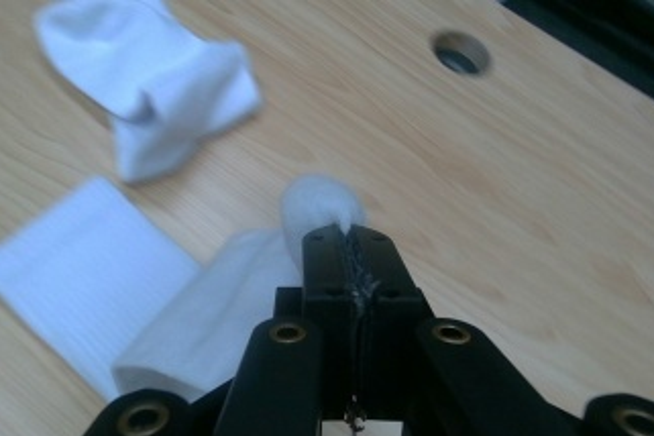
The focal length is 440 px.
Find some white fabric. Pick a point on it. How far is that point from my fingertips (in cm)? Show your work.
Where the fingertips would meet: at (333, 270), depth ~ 11.2 cm
White fabric: at (88, 271), depth ~ 20.9 cm
Forward = object depth - fingertip depth = 20.9 - 11.2 = 9.7 cm
Right of the fingertips ~ -10.8 cm
Down from the fingertips ~ 0.7 cm
Straight-line distance = sqrt(forward**2 + right**2 + down**2) = sqrt(9.7**2 + (-10.8)**2 + 0.7**2) = 14.5 cm
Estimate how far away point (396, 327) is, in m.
0.078
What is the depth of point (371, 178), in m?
0.268
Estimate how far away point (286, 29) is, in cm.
31.3
